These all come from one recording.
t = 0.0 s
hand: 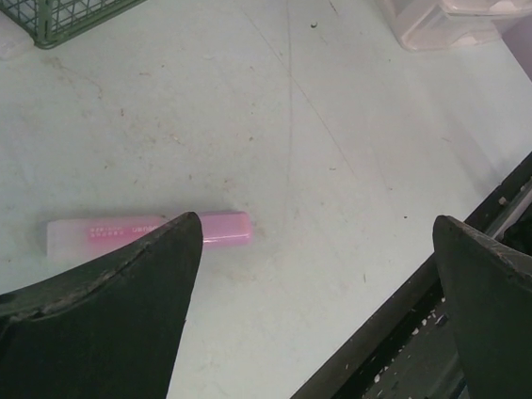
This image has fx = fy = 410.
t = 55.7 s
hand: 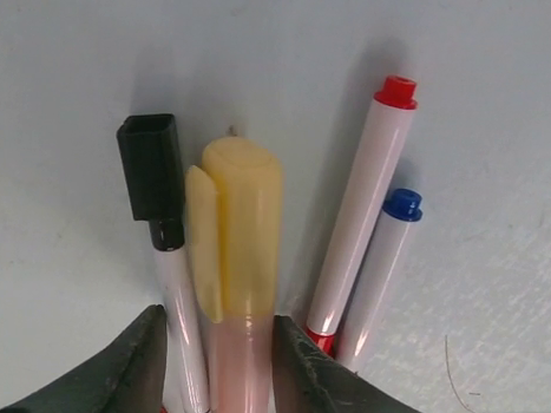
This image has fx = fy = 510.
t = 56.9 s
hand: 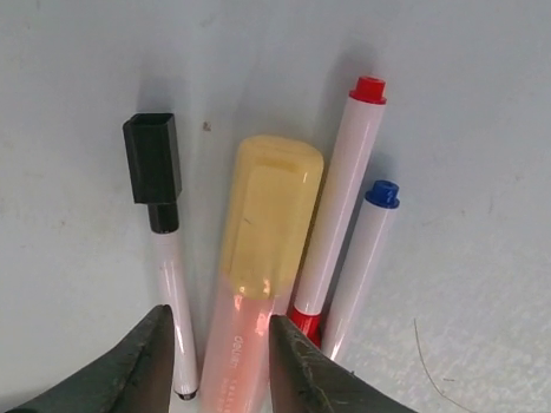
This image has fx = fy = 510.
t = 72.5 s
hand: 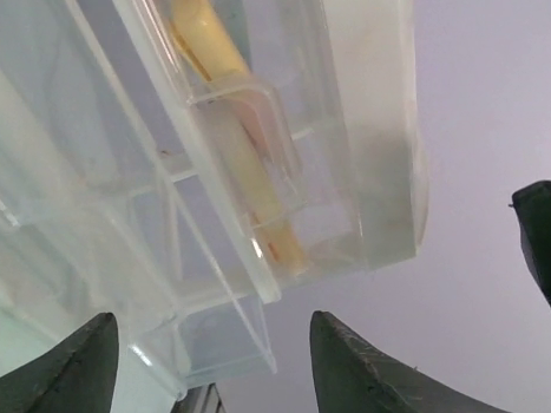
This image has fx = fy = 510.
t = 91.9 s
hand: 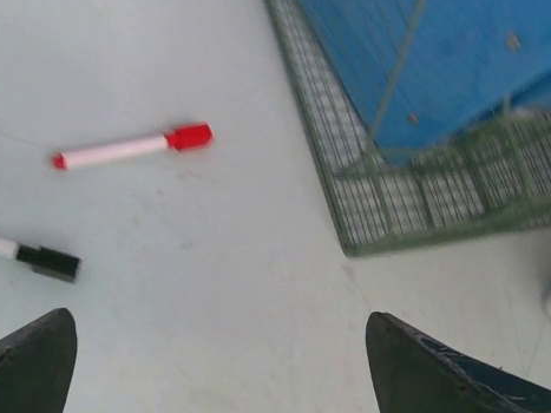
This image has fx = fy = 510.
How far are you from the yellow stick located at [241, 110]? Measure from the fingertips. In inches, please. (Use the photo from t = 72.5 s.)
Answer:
About 4.4 inches straight-line.
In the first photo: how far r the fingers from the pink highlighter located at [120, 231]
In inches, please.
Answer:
I'd put it at 5.6 inches.
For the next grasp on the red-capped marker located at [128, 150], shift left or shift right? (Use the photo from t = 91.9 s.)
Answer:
From what I can see, left.
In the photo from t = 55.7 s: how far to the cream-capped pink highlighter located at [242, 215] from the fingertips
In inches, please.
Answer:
About 1.7 inches from the cream-capped pink highlighter located at [242, 215].
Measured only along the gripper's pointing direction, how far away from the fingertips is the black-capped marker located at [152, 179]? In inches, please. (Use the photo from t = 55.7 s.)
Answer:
The black-capped marker located at [152, 179] is 0.4 inches ahead.
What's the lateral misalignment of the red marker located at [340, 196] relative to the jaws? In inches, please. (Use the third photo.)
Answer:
Approximately 1.4 inches to the right.
